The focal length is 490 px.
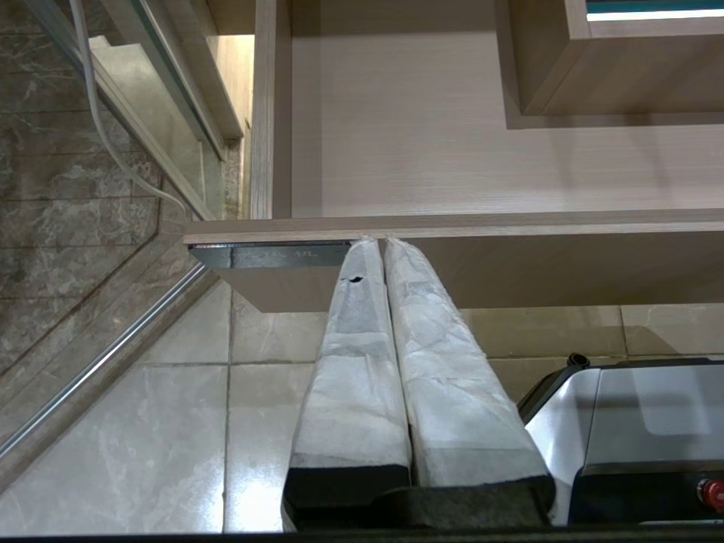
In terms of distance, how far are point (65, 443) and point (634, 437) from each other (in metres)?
0.69

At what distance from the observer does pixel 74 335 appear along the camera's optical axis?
66.9 cm

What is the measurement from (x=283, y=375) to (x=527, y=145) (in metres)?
0.43

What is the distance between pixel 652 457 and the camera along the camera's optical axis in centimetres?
46.2

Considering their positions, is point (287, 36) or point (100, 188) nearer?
point (287, 36)

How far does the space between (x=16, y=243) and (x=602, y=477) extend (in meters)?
0.81

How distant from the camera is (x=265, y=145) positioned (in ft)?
1.26

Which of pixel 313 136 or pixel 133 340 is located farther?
pixel 133 340

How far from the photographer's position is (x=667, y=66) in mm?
455

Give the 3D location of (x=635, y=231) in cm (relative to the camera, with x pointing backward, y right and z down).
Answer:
(-29.7, 16.2, -2.4)

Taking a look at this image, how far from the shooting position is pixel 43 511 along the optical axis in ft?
2.04

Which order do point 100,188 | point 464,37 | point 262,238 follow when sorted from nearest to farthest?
point 262,238, point 464,37, point 100,188

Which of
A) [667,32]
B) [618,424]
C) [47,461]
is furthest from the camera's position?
[47,461]

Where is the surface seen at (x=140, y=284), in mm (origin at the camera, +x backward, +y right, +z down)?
(-687, -321, 19)

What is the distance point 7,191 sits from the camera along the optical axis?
0.72 metres

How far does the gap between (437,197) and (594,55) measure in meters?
0.18

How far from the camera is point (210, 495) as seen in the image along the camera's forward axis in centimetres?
64.1

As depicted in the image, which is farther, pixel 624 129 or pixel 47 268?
pixel 47 268

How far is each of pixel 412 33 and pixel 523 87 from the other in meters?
0.14

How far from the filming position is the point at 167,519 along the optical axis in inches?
24.80

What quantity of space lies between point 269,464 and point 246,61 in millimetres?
599

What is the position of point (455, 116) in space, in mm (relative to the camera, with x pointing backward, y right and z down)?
(-525, 97, -165)

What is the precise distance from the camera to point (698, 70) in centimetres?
46.5
